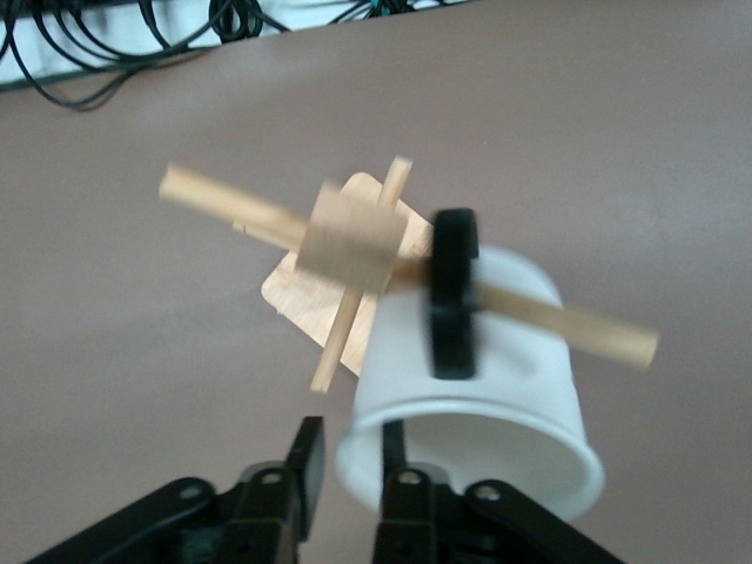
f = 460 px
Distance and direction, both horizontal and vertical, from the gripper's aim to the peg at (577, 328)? 7.1 centimeters right and 5.2 centimeters up, roughly.
